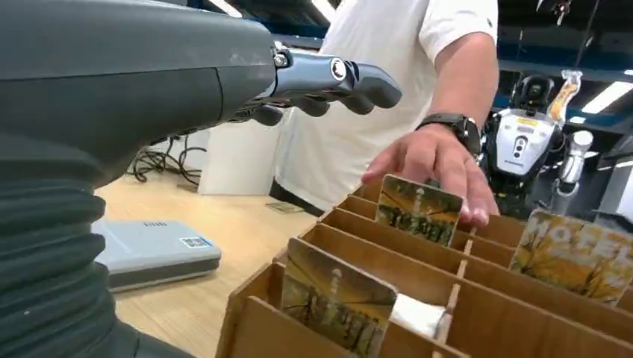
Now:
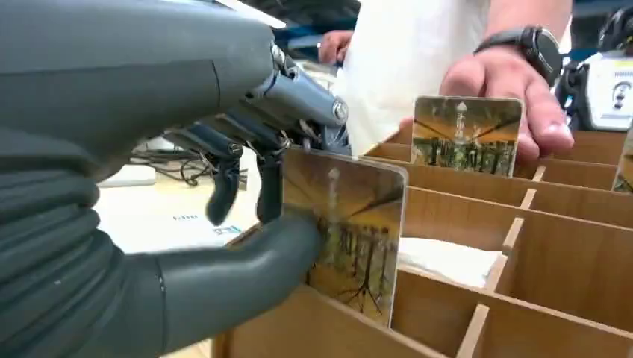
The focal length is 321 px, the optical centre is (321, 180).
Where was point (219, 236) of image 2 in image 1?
[192, 248]
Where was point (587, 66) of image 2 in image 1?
[499, 118]
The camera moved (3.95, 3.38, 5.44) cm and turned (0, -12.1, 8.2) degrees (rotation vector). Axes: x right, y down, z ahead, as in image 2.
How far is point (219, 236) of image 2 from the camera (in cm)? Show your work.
In image 1: (192, 248)
Lens distortion: small
Corrected for the turn = (192, 248) rotated by (0, 12.1, -8.2) degrees = (276, 256)
Disparity in x = 276 − 219 = 57 px
Pixels from centre = 276 − 321 = -45 px
Depth = (focal length × move right − pixels from centre × move ahead) ÷ disparity = (321 × 3.95 − (-45) × 5.44) ÷ 57 = (1267.95 − (-244.8)) ÷ 57 = 1512.75 ÷ 57 = 26.5 cm
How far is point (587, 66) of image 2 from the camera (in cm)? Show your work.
In image 1: (499, 118)
Lens distortion: small
Corrected for the turn = (499, 118) rotated by (0, 12.1, -8.2) degrees = (588, 74)
Disparity in y = 74 − 66 = 8 px, too small to triangulate
Depth ≈ 186.4 cm
